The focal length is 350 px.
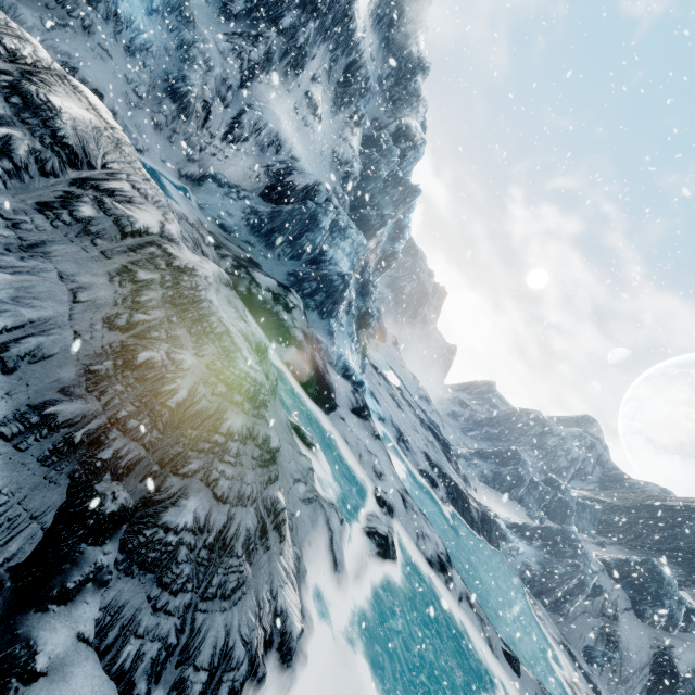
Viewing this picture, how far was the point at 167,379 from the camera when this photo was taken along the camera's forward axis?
11.4ft

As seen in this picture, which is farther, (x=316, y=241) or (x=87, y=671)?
(x=316, y=241)

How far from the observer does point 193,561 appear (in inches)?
121

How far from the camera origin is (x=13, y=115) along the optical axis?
157 inches

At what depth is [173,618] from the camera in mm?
2811

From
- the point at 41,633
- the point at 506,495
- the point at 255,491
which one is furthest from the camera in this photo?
the point at 506,495

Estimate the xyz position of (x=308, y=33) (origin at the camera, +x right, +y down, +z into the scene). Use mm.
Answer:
(-2522, -20568, 22734)

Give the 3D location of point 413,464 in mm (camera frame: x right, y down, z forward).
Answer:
(3456, 6141, 18281)

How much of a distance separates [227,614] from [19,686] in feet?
5.06

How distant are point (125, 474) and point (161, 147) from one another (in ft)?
47.1

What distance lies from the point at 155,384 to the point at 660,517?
62806 mm

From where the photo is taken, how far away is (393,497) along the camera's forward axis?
1076 centimetres

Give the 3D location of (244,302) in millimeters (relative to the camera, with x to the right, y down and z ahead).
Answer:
(-3207, -1408, 10859)

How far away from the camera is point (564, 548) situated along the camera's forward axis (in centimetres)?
2988

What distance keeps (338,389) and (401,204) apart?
2836cm

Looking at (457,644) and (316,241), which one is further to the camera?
(316,241)

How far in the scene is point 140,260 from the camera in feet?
14.5

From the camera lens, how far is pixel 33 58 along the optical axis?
4.81 meters

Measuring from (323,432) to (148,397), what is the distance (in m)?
7.18

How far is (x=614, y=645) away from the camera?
26.2m

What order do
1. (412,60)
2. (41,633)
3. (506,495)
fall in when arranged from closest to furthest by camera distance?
(41,633) < (412,60) < (506,495)

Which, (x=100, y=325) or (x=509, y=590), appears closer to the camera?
(x=100, y=325)

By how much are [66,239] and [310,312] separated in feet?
39.5
